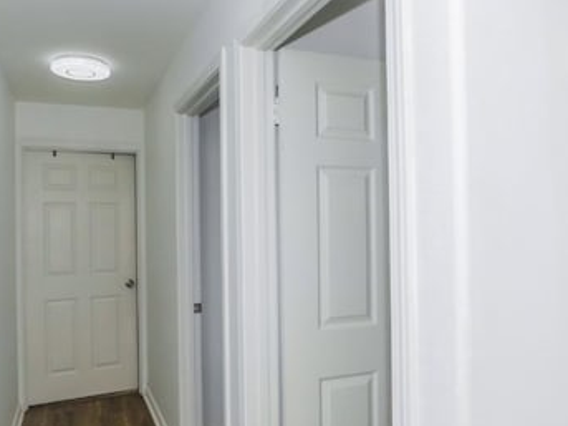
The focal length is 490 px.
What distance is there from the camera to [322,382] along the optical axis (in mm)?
1846

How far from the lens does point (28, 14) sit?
2.16m

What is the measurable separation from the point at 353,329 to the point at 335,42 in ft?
3.69

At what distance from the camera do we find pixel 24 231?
368cm

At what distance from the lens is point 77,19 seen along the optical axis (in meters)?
2.22

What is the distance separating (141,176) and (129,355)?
1463mm

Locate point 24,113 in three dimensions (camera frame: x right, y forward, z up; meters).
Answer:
(-1.93, 3.61, 0.74)

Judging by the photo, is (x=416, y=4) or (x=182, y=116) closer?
(x=416, y=4)

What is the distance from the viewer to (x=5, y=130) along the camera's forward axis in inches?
122

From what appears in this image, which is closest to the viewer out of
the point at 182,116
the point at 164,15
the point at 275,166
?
the point at 275,166

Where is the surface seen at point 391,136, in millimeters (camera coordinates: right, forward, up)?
(186, 862, 133)

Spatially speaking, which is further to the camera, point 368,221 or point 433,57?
point 368,221

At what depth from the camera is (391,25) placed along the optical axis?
2.78 feet

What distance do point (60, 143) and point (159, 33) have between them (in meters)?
1.71

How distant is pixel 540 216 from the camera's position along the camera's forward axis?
0.83 m

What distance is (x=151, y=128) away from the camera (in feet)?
11.8

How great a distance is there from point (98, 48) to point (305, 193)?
61.8 inches

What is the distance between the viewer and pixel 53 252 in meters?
3.79

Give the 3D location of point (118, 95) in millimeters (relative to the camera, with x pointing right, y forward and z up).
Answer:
(-1196, 3521, 848)

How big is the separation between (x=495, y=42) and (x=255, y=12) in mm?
927

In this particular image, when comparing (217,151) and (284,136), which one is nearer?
(284,136)

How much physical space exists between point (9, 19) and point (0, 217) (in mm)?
1173

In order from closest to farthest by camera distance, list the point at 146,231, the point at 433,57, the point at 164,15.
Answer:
the point at 433,57, the point at 164,15, the point at 146,231
